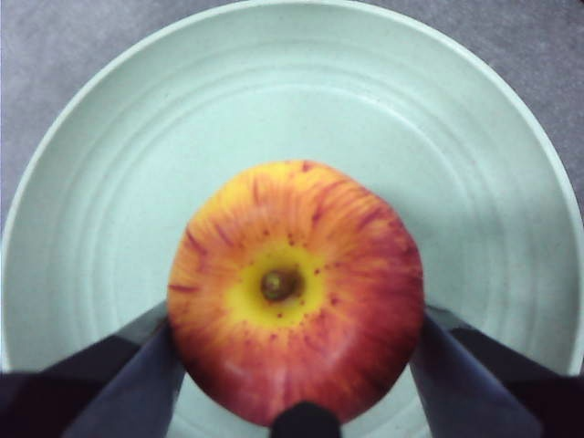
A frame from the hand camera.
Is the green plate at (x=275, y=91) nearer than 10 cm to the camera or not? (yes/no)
No.
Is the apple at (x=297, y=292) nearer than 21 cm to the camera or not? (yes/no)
Yes.
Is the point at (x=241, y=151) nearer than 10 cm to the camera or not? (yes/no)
No.
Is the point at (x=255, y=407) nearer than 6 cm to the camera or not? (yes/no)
No.
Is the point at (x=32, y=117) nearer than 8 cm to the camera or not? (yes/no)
No.
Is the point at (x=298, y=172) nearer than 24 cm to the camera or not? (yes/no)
Yes.
